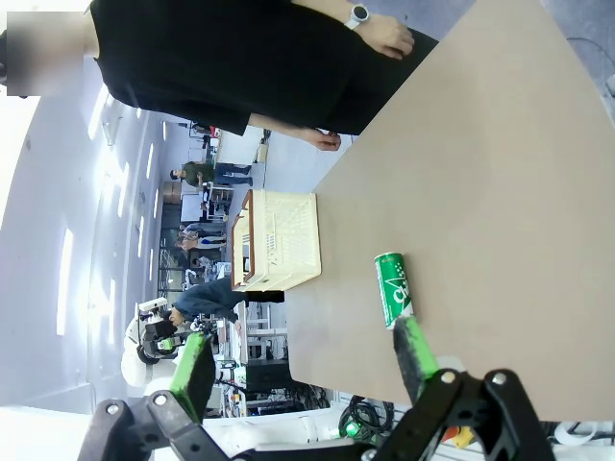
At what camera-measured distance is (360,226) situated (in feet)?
2.554

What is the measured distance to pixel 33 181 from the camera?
2.363m

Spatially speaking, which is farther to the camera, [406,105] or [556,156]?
[406,105]

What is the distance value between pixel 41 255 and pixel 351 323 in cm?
307.4

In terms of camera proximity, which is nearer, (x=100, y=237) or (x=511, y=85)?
(x=511, y=85)

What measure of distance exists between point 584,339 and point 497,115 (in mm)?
308

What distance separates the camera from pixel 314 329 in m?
1.017

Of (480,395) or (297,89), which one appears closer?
(480,395)

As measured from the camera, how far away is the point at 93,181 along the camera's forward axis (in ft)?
11.481

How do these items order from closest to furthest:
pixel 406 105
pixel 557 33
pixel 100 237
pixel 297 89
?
pixel 557 33 < pixel 406 105 < pixel 297 89 < pixel 100 237

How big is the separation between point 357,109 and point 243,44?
31.5 centimetres

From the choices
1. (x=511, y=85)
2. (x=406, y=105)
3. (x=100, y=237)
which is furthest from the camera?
(x=100, y=237)

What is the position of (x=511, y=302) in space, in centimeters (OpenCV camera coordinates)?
(26.0, 8.3, 38.7)

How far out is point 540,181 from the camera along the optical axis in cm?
34.9

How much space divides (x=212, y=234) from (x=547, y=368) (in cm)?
523.9

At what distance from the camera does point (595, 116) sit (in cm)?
26.7

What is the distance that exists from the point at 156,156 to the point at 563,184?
5615 millimetres

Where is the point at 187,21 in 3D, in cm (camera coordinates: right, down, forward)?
(-23.5, -42.2, 56.1)

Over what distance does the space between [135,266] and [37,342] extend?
8.047ft

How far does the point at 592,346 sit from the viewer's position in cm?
26.8

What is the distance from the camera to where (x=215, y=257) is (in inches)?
207.27

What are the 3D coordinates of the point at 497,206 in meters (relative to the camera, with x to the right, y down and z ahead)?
(0.252, -0.040, 0.416)

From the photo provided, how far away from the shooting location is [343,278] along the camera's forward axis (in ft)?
2.776
